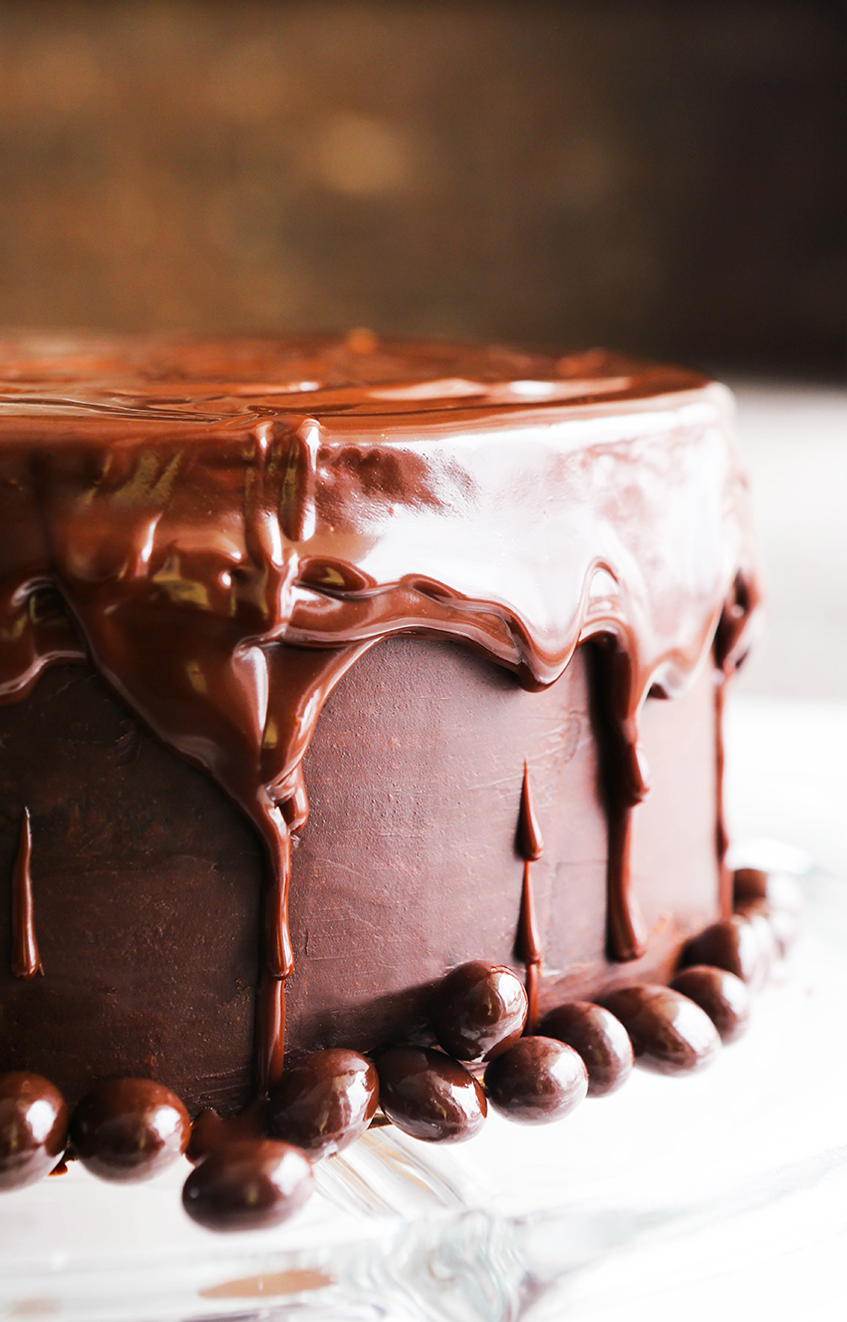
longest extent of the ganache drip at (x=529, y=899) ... 36 millimetres
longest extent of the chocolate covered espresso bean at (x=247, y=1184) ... 16 millimetres
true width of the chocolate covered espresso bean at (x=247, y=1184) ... 11 millimetres
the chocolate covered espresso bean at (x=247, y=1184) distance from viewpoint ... 247 millimetres
